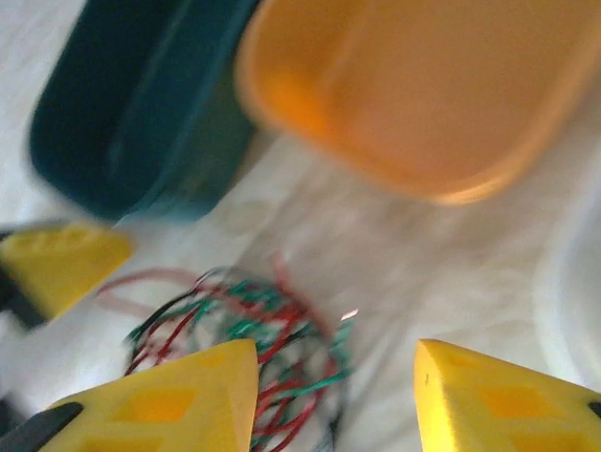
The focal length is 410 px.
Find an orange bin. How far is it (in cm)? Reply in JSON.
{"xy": [433, 66], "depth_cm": 24.2}
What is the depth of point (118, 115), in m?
0.345
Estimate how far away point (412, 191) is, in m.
0.170
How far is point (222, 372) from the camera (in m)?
0.074
